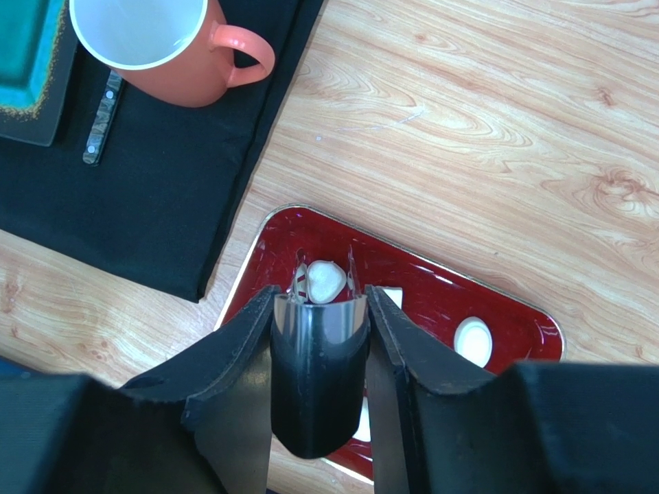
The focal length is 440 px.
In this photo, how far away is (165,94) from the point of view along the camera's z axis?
0.992 feet

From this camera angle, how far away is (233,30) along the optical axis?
25.9 cm

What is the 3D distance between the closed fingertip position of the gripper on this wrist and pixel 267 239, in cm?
19.7

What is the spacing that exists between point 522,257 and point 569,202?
56 millimetres

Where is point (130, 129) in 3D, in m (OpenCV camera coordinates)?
(-0.159, -0.094, 0.350)

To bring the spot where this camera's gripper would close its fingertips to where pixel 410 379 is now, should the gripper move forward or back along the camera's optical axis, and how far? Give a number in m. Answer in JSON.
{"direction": "back", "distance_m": 0.077}

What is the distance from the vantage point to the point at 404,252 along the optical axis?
1.076 ft

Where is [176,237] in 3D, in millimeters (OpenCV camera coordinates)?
(-119, -7, 341)

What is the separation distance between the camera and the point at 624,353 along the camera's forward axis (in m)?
0.336

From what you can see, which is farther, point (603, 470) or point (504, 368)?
point (504, 368)

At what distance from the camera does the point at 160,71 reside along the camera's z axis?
0.846 ft

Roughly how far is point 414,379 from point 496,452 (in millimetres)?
35

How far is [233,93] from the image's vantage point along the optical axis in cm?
34.5

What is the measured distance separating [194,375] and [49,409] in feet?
0.146

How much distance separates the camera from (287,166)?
1.152 feet

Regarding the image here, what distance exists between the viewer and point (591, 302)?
13.32 inches

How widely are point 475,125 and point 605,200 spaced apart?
11.4 cm

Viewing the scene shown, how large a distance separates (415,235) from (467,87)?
0.123 m

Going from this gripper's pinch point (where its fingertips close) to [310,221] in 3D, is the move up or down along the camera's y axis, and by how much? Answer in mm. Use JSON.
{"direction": "up", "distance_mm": 36}

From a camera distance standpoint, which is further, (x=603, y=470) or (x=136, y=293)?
(x=136, y=293)

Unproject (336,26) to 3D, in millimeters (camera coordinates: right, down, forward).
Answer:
(6, -176, 352)

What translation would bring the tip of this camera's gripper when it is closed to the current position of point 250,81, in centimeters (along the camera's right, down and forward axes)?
(-5.3, -13.5, 16.5)

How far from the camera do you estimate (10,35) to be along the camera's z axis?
349 mm

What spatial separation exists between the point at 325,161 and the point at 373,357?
10.98 inches

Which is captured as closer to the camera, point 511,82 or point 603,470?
point 603,470
